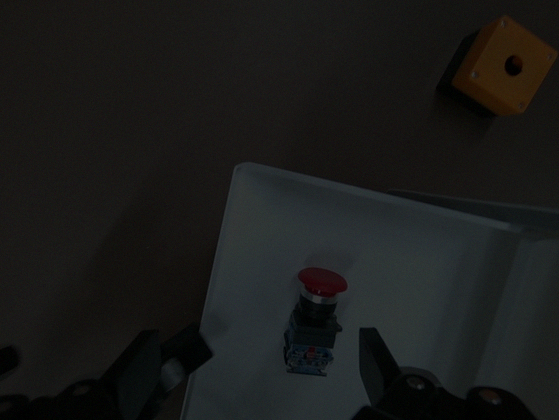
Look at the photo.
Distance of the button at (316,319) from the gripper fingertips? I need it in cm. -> 10.6
